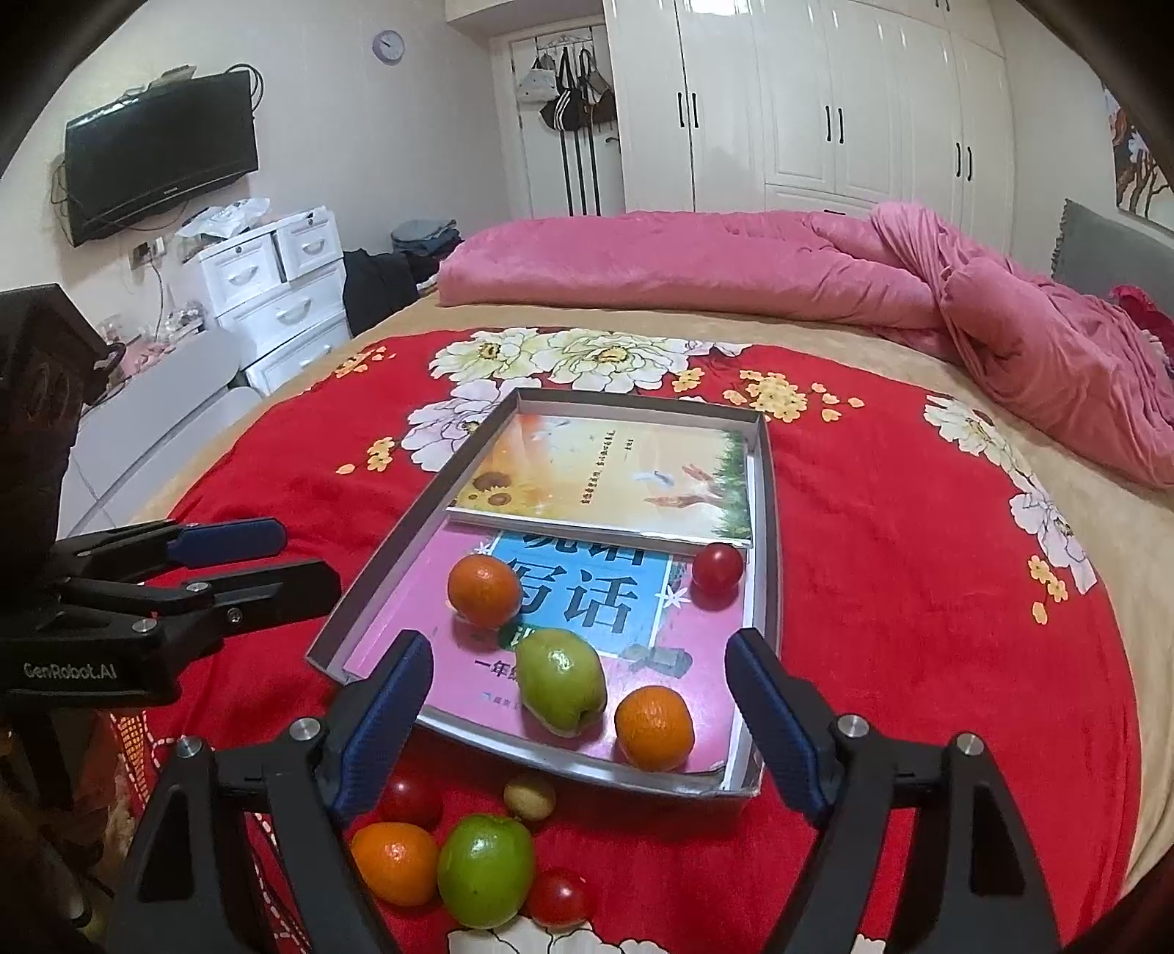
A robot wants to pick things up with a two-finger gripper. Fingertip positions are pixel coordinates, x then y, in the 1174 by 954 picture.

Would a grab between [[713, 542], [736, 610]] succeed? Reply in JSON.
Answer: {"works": true}

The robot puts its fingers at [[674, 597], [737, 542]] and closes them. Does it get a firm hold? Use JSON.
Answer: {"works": false, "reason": "blocked"}

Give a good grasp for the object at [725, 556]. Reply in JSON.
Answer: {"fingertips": [[697, 547], [732, 608]]}

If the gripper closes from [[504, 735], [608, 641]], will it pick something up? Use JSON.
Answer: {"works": true}

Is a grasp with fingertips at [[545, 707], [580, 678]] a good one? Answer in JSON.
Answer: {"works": false, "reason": "too_narrow"}

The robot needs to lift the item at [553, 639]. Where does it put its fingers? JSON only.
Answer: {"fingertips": [[521, 729], [607, 659]]}

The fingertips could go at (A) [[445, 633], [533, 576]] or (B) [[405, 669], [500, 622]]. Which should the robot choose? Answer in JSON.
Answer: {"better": "A", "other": "finger_hits_object"}

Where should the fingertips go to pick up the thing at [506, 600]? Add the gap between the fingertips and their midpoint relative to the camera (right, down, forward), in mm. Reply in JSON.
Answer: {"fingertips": [[445, 630], [540, 586]], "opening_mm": 59, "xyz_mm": [-50, 53, 245]}

